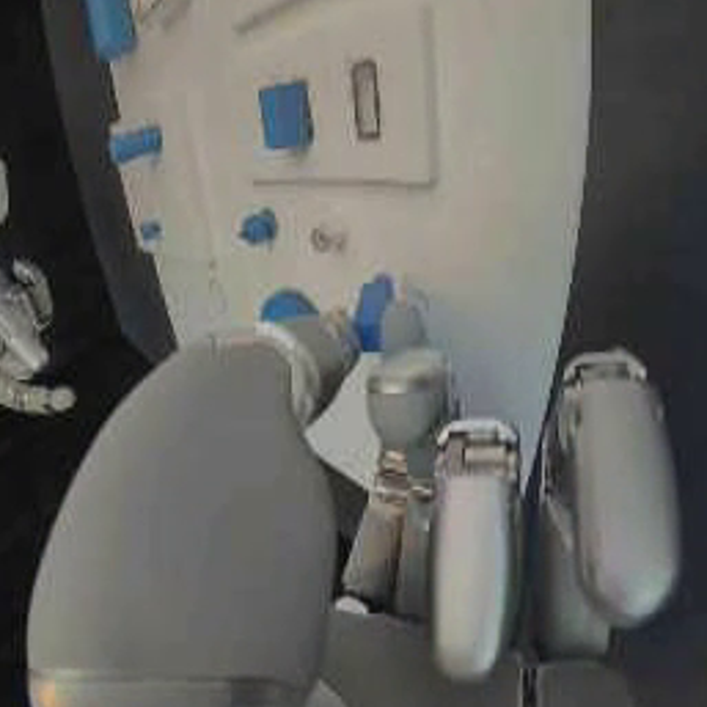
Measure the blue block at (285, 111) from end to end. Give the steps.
Actual span: about 2.2 cm
Edges: (281, 83), (291, 148)
Span in the image = sqrt((291 - 281)^2 + (148 - 83)^2) = 66 px
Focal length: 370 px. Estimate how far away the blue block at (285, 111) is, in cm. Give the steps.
Depth = focal length * actual span / span in the image = 370 * 2.2 / 66 = 12.3 cm
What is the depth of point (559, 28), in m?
0.075
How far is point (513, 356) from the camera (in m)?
0.131
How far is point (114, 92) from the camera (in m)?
0.276
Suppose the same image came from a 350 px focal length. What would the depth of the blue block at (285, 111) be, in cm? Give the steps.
Depth = focal length * actual span / span in the image = 350 * 2.2 / 66 = 11.7 cm
